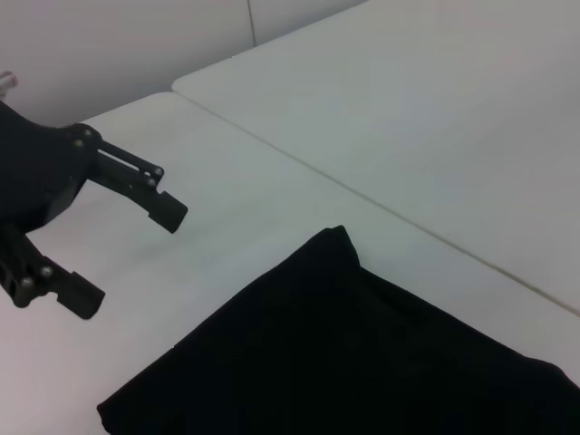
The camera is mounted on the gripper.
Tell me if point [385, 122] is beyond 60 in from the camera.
nope
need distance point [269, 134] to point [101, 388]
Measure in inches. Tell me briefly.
Point [269, 134] and point [101, 388] sit about 14.0 in from each other.
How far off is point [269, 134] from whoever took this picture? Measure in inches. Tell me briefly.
Seen from the camera, point [269, 134] lies at a depth of 25.5 in.
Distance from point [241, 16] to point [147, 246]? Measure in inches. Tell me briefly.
In the real scene, point [147, 246] and point [241, 16] are separated by 20.0 in, point to point.
